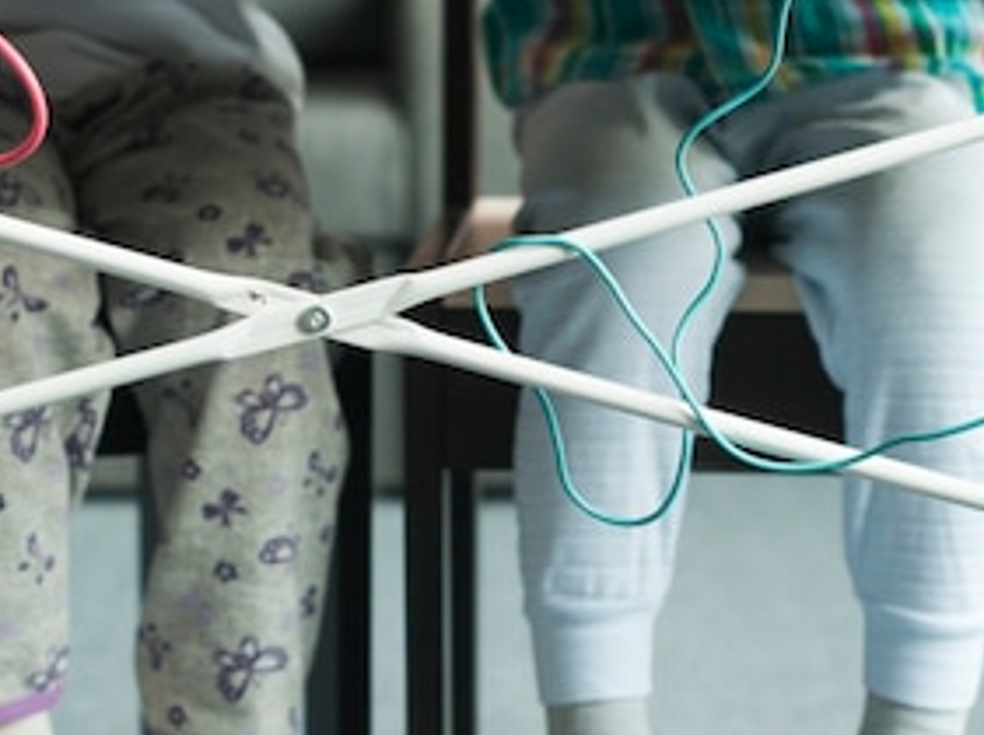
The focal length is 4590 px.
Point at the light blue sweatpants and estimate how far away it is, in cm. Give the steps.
Position in the image: (866, 327)
Opposite edges: (768, 96), (873, 691)
Span in the image = √((873 − 768)² + (691 − 96)²) = 604 px
Actual span ≈ 27.3 cm
Distance from the camera = focal length × actual span ÷ span in the image = 4590 × 27.3 ÷ 604 = 207.5 cm
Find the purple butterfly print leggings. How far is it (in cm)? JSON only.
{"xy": [40, 460], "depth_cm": 205.0}
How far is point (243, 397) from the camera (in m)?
2.062
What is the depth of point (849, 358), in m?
2.083
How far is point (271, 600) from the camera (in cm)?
204.9
